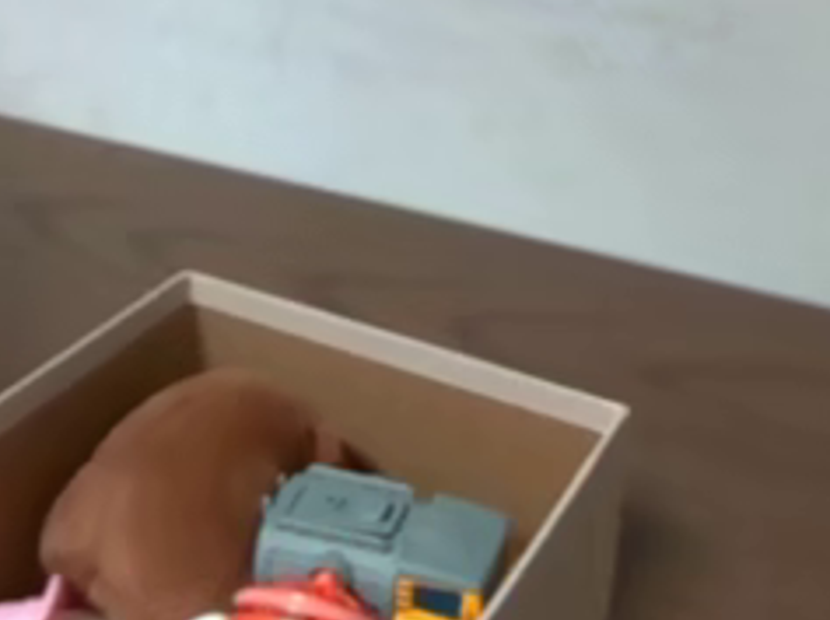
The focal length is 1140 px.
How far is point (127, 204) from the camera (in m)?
0.686
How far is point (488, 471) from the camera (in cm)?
42.1
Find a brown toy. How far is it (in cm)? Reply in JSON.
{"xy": [159, 513], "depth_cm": 36.2}
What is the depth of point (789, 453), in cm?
53.8
